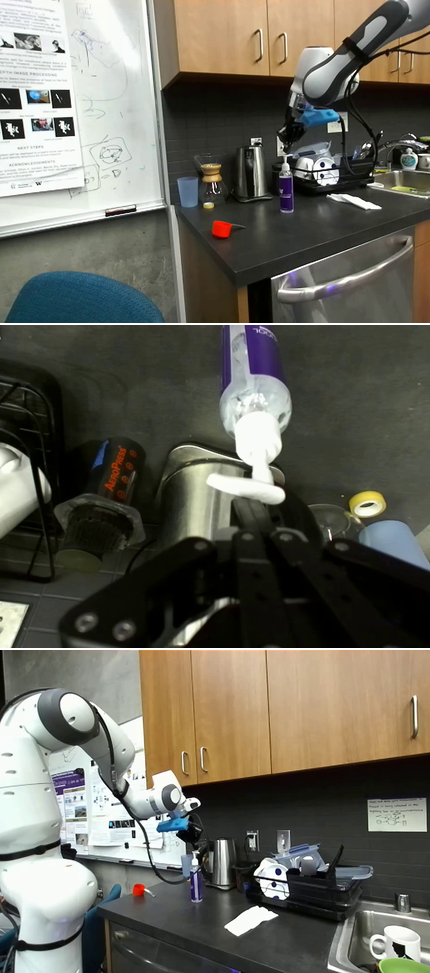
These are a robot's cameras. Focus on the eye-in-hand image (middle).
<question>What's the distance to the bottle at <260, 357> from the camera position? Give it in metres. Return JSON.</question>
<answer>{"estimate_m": 0.226}</answer>
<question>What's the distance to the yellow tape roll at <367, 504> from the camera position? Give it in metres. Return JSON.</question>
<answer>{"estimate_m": 0.501}</answer>
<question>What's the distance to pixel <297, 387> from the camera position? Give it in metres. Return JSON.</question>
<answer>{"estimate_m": 0.366}</answer>
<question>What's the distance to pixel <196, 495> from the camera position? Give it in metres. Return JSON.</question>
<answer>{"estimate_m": 0.416}</answer>
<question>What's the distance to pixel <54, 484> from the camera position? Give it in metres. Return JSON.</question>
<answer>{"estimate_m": 0.406}</answer>
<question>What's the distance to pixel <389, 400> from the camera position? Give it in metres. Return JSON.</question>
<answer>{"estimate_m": 0.373}</answer>
